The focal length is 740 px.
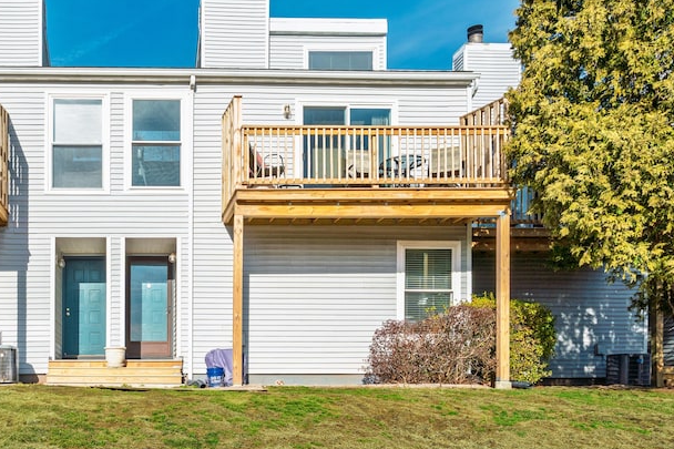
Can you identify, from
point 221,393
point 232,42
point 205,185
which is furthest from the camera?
point 232,42

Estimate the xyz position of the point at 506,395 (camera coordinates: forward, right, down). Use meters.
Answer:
(10.07, 2.30, 2.32)

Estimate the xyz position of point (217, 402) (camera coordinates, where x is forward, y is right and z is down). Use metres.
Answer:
(8.97, -1.44, 2.16)

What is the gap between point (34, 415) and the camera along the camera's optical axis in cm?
804

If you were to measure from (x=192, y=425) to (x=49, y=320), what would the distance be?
498 centimetres

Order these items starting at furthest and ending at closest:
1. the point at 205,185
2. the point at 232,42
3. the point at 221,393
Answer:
1. the point at 232,42
2. the point at 205,185
3. the point at 221,393

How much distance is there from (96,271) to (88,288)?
0.33 m

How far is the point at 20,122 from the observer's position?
1204cm

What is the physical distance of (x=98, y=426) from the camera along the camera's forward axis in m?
7.79

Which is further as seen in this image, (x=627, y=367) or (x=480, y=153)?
(x=627, y=367)

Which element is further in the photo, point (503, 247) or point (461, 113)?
point (461, 113)

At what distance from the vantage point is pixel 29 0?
14.5 m

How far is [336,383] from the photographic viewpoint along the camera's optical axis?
12.0 metres

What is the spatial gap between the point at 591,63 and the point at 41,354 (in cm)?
944

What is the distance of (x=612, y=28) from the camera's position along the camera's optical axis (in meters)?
10.3

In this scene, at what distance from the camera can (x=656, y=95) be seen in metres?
10.1

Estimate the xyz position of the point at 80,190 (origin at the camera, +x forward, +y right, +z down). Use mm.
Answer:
(12066, -4177, -560)

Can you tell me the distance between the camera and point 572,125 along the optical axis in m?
10.1

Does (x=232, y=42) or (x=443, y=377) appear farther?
(x=232, y=42)

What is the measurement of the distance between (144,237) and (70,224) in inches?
47.2

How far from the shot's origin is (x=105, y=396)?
367 inches

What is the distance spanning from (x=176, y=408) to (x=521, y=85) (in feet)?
21.7

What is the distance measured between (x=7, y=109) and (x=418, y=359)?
7.70 m
